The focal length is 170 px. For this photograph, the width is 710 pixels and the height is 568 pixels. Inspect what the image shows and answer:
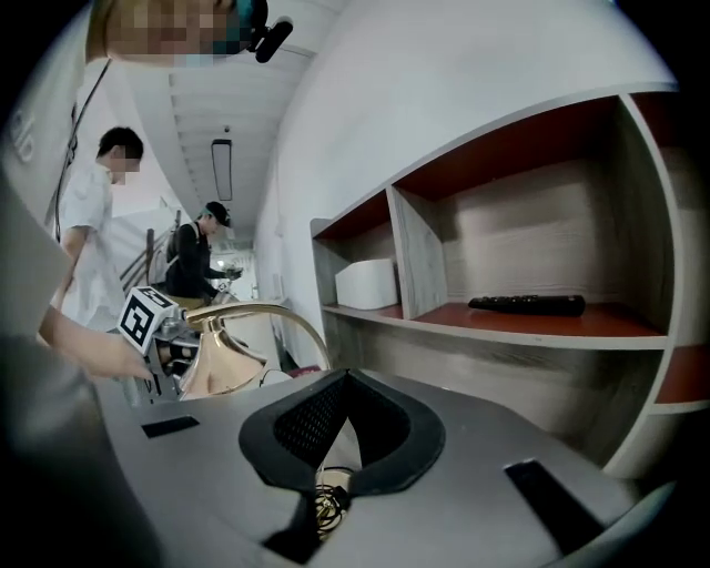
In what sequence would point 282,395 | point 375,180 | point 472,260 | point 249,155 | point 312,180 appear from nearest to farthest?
1. point 282,395
2. point 472,260
3. point 375,180
4. point 312,180
5. point 249,155

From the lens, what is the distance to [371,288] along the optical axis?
0.35 meters

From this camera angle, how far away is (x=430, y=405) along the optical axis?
0.200 feet

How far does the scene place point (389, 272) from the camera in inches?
14.34

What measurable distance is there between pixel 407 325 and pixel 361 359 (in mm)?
391

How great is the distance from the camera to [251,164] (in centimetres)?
180.9

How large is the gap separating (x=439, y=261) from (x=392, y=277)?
0.359 feet

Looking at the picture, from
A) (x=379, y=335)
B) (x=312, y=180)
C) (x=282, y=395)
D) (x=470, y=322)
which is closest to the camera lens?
(x=282, y=395)

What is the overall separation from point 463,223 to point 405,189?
12.5 cm

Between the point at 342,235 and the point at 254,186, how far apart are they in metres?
2.85

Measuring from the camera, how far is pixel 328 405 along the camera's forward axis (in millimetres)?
82

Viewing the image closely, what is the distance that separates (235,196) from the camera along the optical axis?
244.8 centimetres

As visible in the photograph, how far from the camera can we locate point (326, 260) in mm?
512

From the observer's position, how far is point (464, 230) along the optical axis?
0.27 meters

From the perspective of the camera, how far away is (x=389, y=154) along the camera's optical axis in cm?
36.1

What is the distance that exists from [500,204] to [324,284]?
1.522 feet

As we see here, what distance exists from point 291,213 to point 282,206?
0.979ft

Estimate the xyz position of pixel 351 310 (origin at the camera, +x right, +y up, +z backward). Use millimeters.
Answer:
(-10, -62, -381)

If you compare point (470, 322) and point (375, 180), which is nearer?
point (470, 322)

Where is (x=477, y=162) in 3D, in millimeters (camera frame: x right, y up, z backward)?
(162, 160, -165)

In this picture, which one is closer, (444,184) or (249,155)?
(444,184)

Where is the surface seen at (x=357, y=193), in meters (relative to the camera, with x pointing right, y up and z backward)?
(0.008, 0.279, -0.485)

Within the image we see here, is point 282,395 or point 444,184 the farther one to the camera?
point 444,184
